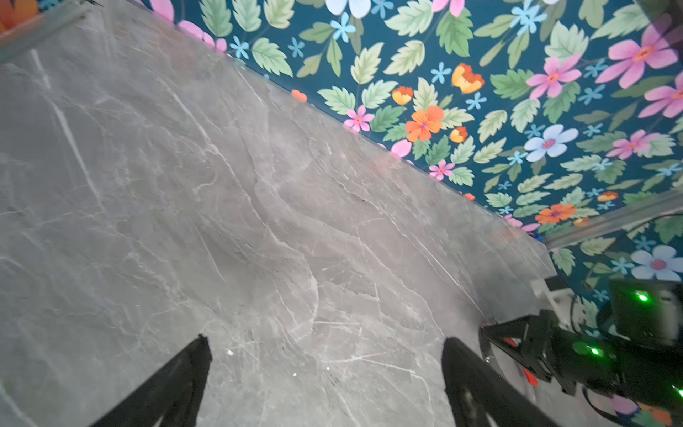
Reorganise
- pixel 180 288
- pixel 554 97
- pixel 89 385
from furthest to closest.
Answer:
pixel 554 97
pixel 180 288
pixel 89 385

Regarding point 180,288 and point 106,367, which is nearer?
point 106,367

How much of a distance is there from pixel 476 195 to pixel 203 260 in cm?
66.9

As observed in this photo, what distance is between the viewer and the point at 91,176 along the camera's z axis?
241mm

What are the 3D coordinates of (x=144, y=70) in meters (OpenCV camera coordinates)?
(-0.249, -0.186, 0.326)

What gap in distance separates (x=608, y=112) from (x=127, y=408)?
73.5 centimetres

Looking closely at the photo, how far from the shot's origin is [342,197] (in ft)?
1.297

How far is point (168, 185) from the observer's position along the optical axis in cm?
27.3

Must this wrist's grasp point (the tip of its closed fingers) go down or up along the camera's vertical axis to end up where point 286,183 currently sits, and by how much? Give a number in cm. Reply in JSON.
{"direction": "up", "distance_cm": 9.5}

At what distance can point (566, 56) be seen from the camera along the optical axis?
38.9 centimetres

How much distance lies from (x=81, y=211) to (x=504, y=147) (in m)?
0.708

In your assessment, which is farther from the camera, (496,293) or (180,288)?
(496,293)

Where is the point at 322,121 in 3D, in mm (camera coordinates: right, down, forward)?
(-10, -171, 459)

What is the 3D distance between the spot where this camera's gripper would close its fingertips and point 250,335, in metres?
0.183

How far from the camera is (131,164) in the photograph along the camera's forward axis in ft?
0.867

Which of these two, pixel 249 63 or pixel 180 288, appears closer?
pixel 180 288

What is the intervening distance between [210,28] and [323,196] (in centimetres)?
33.8

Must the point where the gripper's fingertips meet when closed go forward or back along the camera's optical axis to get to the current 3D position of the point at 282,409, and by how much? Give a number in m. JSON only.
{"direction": "forward", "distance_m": 0.137}

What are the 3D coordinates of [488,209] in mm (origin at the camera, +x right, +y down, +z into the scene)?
(460, -19, 682)

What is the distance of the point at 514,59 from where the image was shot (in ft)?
1.314

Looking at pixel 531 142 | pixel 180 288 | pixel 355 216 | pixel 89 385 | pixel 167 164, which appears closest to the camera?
pixel 89 385

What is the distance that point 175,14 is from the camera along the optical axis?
0.399 m

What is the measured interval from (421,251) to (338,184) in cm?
18.8

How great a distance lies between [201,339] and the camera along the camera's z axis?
9.3 cm

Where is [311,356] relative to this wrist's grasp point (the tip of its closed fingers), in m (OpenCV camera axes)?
(-0.017, 0.095, 0.171)

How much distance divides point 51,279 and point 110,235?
0.050 metres

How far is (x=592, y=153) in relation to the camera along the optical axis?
0.517 m
